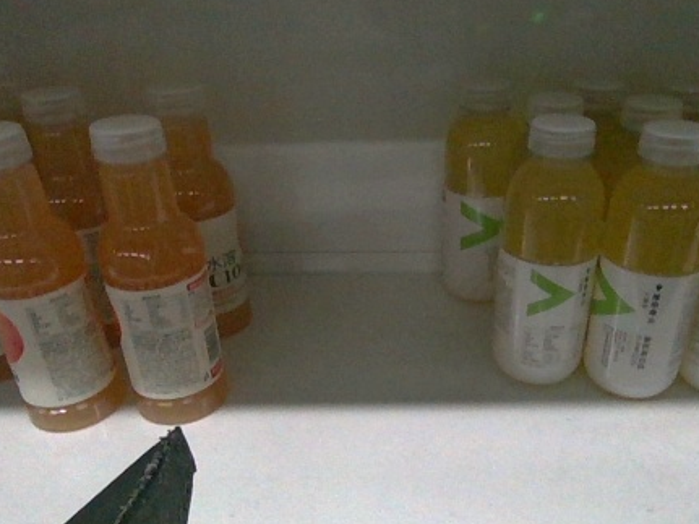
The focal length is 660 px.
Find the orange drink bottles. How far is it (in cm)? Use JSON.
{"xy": [77, 270], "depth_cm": 39.6}
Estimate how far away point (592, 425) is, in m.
0.426
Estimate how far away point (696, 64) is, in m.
0.514
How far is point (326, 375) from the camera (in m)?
0.479
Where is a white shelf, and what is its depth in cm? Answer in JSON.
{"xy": [399, 497], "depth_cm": 37.5}
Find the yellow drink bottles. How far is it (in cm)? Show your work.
Position in the image: (643, 252)
Endpoints: (624, 398), (679, 120)
Size in the image = √((679 - 624)² + (398 - 120)²) = 283 px
Physical size ≈ 18.2 cm
Depth = focal length · physical size / size in the image = 660 · 18.2 / 283 = 42.4 cm
